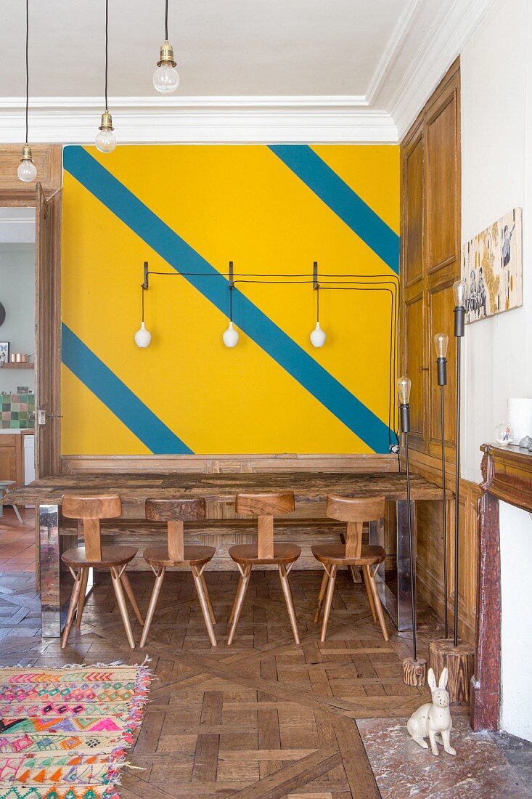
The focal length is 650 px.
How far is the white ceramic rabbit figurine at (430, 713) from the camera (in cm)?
227.9
